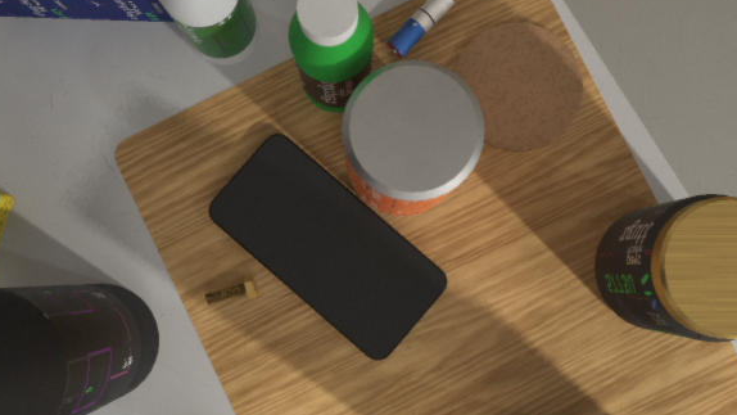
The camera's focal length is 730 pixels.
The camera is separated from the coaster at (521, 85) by 488 mm.
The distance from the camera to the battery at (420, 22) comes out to 481 mm.
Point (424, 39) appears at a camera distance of 494 mm.
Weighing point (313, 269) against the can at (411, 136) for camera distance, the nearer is the can at (411, 136).
